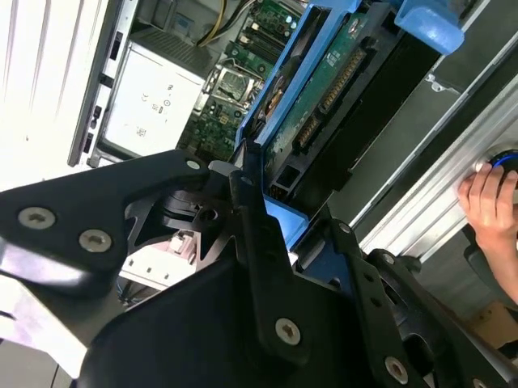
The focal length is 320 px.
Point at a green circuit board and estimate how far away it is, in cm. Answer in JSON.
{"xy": [301, 123], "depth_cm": 12.7}
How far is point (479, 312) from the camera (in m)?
2.084
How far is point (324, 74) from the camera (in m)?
0.124
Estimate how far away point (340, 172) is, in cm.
12.7
